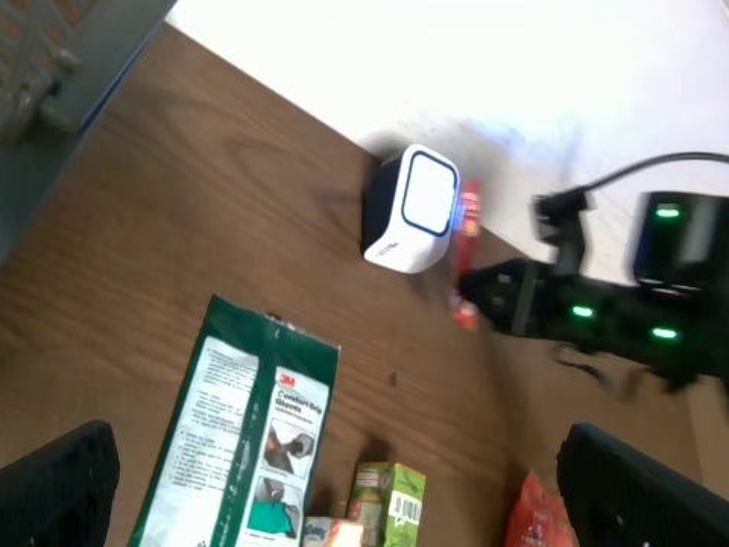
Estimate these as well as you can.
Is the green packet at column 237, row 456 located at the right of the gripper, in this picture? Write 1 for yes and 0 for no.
0
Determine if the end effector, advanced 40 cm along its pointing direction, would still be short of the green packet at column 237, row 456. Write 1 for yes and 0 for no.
0
